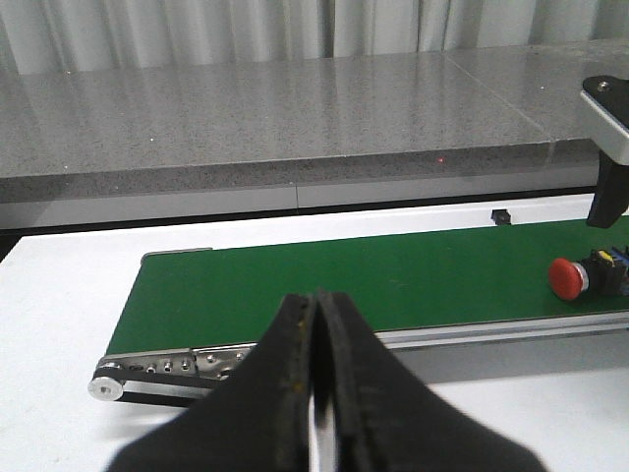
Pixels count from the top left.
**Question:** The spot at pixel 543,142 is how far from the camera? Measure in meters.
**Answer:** Estimated at 0.691 meters.

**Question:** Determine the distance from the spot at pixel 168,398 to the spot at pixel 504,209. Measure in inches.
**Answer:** 20.2 inches or so.

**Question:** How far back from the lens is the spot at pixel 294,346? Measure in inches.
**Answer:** 3.5 inches from the camera.

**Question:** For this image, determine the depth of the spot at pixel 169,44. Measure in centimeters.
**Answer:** About 123.4 centimeters.

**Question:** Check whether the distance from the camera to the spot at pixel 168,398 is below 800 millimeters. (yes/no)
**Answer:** yes

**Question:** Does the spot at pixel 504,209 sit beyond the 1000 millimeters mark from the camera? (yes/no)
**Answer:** no

